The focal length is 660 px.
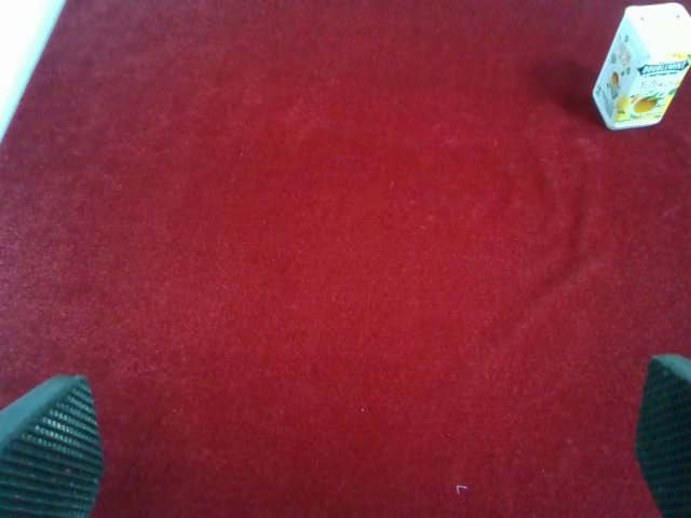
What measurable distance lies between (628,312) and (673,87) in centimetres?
17.0

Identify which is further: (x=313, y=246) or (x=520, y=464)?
(x=313, y=246)

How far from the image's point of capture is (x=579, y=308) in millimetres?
409

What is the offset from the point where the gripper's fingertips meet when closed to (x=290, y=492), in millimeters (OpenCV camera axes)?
(-34, 94, 227)

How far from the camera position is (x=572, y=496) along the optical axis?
1.140 feet

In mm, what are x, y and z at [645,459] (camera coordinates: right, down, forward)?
(53, 36, 119)

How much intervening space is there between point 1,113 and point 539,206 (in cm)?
39.4

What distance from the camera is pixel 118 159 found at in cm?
47.0

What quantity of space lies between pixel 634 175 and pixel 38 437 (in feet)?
1.487

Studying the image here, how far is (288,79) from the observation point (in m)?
0.517

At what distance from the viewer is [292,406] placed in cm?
37.3

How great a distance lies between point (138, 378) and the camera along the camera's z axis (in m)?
0.381

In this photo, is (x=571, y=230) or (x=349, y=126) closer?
(x=571, y=230)

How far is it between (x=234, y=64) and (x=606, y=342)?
0.344 metres

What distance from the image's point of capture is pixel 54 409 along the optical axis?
10.4 cm

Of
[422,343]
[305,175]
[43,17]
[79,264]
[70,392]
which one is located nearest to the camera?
[70,392]

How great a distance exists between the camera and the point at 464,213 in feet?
1.473

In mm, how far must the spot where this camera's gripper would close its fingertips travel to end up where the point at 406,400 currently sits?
262

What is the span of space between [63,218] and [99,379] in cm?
12.3

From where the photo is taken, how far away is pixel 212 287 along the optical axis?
1.359 feet

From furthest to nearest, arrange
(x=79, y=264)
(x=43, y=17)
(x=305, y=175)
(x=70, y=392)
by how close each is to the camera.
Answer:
1. (x=43, y=17)
2. (x=305, y=175)
3. (x=79, y=264)
4. (x=70, y=392)

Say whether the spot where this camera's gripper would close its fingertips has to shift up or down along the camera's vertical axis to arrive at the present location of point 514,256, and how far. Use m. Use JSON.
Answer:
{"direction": "up", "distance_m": 0.030}

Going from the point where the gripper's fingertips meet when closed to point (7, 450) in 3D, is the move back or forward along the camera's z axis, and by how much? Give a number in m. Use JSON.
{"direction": "back", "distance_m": 0.029}

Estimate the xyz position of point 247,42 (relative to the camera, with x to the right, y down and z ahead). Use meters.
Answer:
(-0.082, -0.177, 0.539)

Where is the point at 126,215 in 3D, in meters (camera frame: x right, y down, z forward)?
(-0.149, -0.030, 0.444)

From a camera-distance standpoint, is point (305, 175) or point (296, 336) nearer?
point (296, 336)

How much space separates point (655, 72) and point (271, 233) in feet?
0.918
